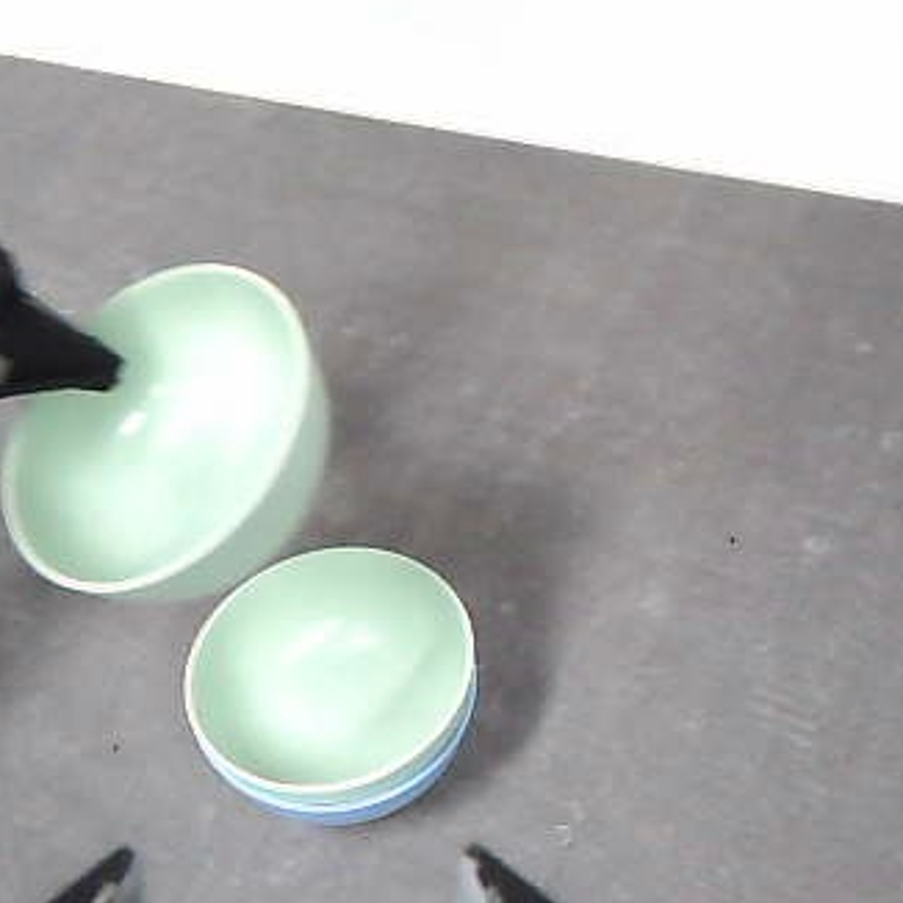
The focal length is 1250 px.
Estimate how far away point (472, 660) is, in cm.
53.9
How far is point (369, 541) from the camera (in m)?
0.69
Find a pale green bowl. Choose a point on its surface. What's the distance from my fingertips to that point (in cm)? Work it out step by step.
Where the fingertips would meet: at (300, 879), depth ≈ 13.4 cm
Pale green bowl: at (153, 488), depth ≈ 56.7 cm
Forward = object depth - fingertip depth = 56.7 - 13.4 = 43.3 cm
Right of the fingertips ≈ -6.7 cm
Down from the fingertips ≈ -9.4 cm
Distance = sqrt(forward^2 + right^2 + down^2) = sqrt(43.3^2 + (-6.7)^2 + (-9.4)^2) = 44.8 cm
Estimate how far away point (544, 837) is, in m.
0.57
